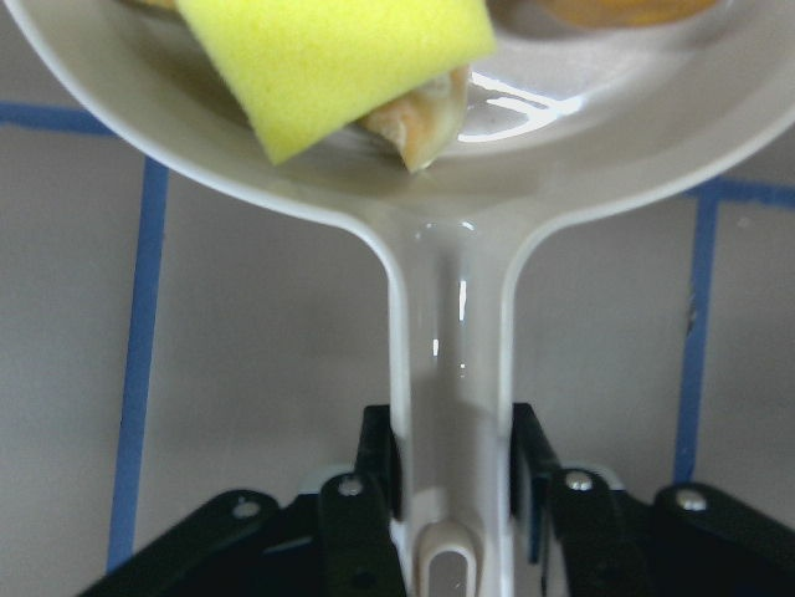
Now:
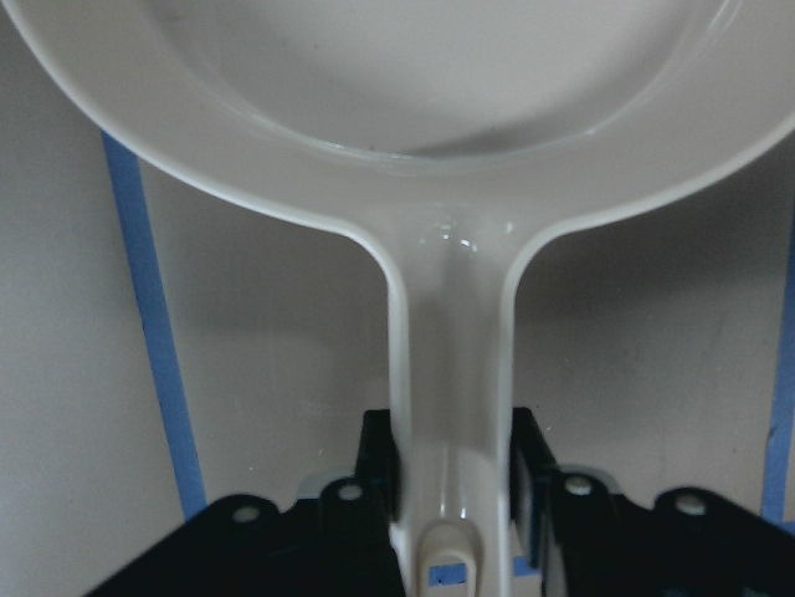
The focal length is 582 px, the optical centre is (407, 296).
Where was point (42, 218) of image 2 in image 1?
[68, 313]
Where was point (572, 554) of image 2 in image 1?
on the gripper
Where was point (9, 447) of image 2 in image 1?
out of view
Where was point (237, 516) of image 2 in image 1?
on the gripper
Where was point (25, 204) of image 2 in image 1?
[58, 300]
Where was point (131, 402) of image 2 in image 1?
[89, 487]
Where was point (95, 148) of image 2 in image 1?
[128, 267]
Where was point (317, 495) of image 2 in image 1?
on the gripper
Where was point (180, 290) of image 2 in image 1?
[163, 392]
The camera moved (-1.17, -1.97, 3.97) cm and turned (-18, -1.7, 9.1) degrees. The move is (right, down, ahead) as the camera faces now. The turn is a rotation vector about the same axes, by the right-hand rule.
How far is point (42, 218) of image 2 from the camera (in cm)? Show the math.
Match in image 1: (68, 313)
Lens distortion: small
Corrected for the turn = (68, 313) rotated by (18, 1.7, -9.1) degrees = (75, 182)
Disparity in y = 182 - 218 = -36 px
Pixels from centre = 182 - 296 = -114 px
Depth = (focal length * move down - pixels from centre * move ahead) / disparity = (582 * (-1.97) - (-114) * 3.97) / (-36) = (-1146.54 - (-452.58)) / (-36) = -693.96 / (-36) = 19.3 cm
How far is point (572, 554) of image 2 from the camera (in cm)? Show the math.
Match in image 1: it moves with the camera, so can't triangulate
Depth: about 8.7 cm
